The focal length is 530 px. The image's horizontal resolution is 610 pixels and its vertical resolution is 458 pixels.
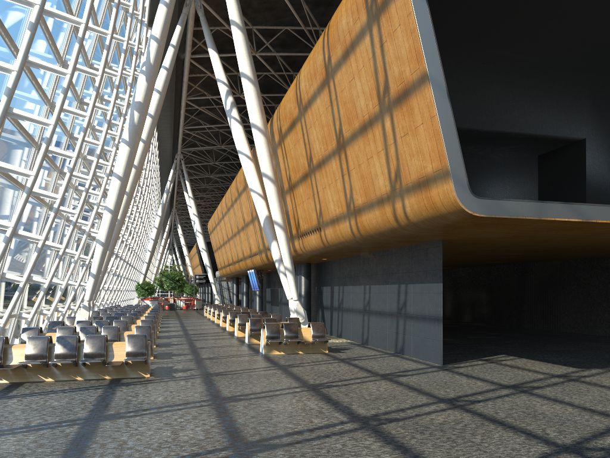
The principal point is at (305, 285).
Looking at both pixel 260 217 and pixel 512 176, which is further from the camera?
pixel 260 217

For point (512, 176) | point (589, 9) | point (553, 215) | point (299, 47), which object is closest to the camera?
point (553, 215)

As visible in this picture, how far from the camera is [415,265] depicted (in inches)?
553

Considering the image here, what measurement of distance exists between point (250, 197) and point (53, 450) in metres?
20.2

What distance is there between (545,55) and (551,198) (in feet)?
16.0

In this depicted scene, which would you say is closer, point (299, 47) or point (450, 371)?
point (450, 371)

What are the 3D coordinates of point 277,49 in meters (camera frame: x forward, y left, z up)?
(34.12, 1.76, 15.37)

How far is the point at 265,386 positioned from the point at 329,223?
259 inches

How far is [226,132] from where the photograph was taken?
51.6 m

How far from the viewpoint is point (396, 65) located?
9445 mm

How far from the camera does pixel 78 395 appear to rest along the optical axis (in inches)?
353

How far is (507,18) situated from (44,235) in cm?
1253

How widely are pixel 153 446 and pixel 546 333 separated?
20546mm

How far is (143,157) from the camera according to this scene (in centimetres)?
2041

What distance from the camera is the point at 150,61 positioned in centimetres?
1678

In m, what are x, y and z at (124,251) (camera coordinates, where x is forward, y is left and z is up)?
(41.83, 14.35, 2.76)

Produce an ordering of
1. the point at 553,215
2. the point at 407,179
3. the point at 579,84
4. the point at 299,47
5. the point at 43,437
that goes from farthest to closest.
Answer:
the point at 299,47, the point at 579,84, the point at 407,179, the point at 553,215, the point at 43,437

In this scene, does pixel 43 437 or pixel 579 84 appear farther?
pixel 579 84

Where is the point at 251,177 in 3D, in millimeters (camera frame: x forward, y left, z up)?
(21253, 2182, 4393)

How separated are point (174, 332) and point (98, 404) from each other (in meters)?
14.8

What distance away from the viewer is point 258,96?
17.8 m

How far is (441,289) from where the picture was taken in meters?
12.7

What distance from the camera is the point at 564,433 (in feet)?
21.7
